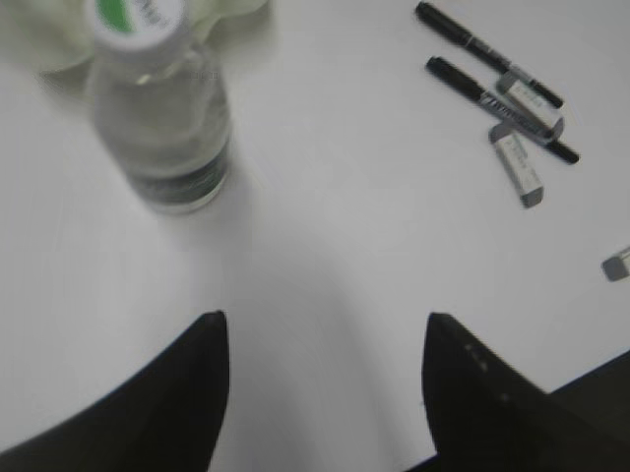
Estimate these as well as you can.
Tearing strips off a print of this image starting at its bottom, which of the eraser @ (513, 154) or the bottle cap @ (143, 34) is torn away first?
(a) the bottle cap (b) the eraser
b
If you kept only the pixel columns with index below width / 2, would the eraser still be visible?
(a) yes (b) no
b
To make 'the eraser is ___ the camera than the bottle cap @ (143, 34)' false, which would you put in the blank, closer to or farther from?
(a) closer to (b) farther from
a
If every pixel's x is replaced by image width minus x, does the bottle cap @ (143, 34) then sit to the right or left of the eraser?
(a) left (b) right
b
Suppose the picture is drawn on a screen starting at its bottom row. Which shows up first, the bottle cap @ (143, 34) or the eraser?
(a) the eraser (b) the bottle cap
a
